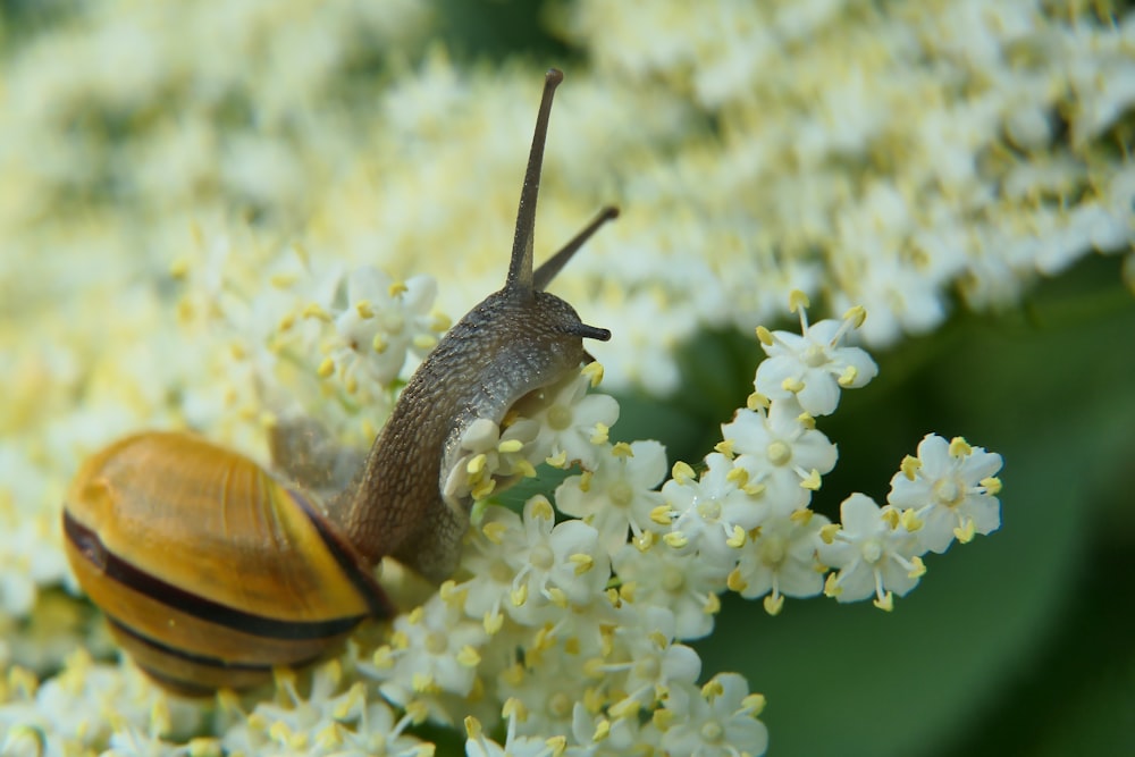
How wide is the yellow-orange shell @ [211, 563] from the gripper's point of view? Answer: 1.9 cm.
Let me know the depth of the yellow-orange shell @ [211, 563]. Answer: 9.8 cm.
Based on this photo, what's the distance between the yellow-orange shell @ [211, 563] and the white flower @ [555, 564]? Answer: 2.2 cm.
